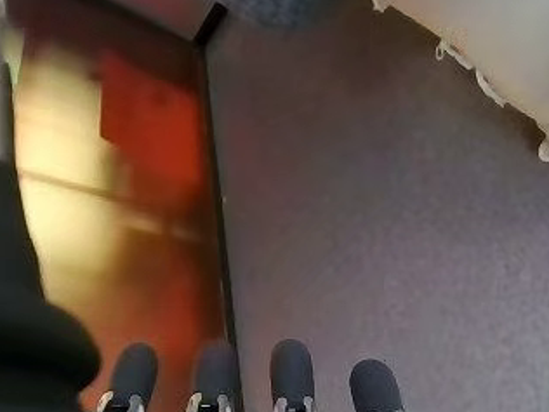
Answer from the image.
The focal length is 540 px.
From where this photo was taken, how far away is the reddish wooden floor strip seen at (x=117, y=124)?
109.5 cm.
Which one is closer to the lens, pixel (x=165, y=112) or pixel (x=327, y=91), in this image?
Pixel (x=327, y=91).
Tell me the distance between pixel (x=165, y=112) and the reddish wooden floor strip seen at (x=117, y=124).
14.0 cm.
Which sits closer to the camera, pixel (x=395, y=65) or pixel (x=35, y=46), in this frame?
Pixel (x=395, y=65).
Tell me the distance between the camera and pixel (x=30, y=157).
93.0 cm.
Please tell me the depth of pixel (x=504, y=404) as seen from the camera.
56.3 cm.
i need the depth for pixel (x=466, y=263)
64.5 cm.
